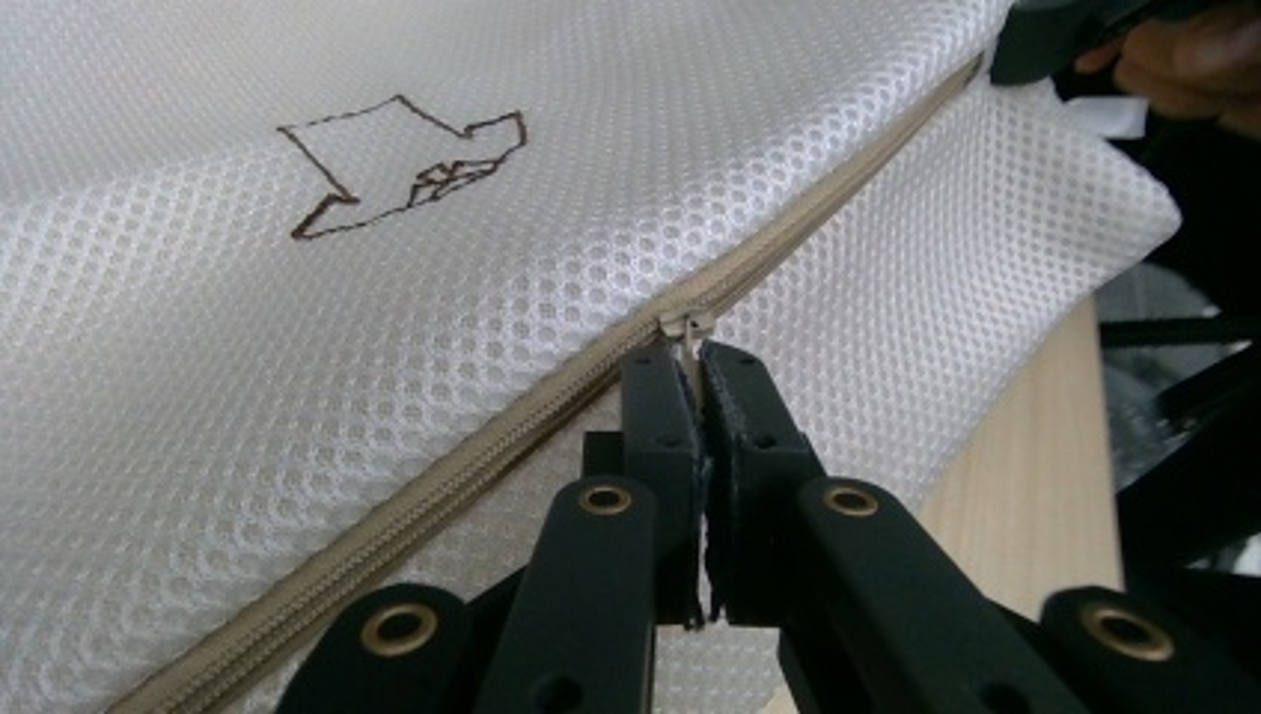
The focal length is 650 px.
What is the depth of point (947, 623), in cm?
5.2
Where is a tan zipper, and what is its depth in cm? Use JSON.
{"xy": [242, 650], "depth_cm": 8.5}
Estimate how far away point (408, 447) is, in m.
0.091
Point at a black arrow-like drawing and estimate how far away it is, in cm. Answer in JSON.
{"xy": [391, 156], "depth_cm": 16.6}
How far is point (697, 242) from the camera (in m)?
0.105
